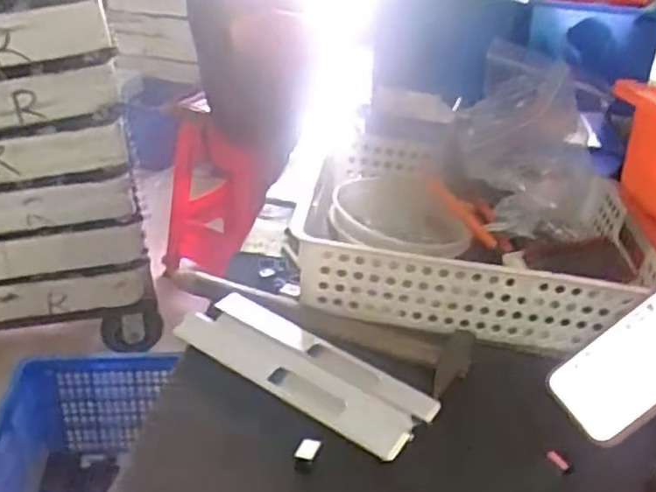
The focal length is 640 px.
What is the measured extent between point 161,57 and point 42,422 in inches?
58.27

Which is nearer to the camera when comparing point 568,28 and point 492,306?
point 492,306

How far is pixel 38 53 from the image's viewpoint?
1.067 meters

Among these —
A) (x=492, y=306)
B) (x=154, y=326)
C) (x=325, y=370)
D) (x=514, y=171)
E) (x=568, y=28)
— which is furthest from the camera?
(x=154, y=326)

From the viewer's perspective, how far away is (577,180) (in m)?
0.705

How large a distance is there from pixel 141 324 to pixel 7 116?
1.852 ft

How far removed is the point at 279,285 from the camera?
0.611 m

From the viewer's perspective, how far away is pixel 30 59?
3.514 ft

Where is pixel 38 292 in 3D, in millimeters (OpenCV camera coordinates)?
(-579, 94, 1316)

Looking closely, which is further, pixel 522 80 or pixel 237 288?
pixel 522 80

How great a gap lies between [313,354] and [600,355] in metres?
0.236

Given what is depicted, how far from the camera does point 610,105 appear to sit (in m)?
0.717

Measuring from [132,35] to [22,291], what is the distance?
134.6 cm

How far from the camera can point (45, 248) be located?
127.9 cm

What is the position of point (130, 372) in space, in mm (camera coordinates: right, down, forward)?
(-366, 236, 1217)

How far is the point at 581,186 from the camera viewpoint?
2.331ft

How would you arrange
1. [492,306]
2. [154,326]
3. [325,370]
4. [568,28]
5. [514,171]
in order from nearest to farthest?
[325,370] → [492,306] → [514,171] → [568,28] → [154,326]

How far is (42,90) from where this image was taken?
3.639 feet

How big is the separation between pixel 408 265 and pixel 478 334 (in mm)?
98

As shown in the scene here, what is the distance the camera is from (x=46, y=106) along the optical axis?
1130mm

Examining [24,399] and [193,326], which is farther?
[24,399]

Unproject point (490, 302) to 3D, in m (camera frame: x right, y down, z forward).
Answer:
(0.142, 0.050, 0.559)

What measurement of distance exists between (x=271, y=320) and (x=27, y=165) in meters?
0.833
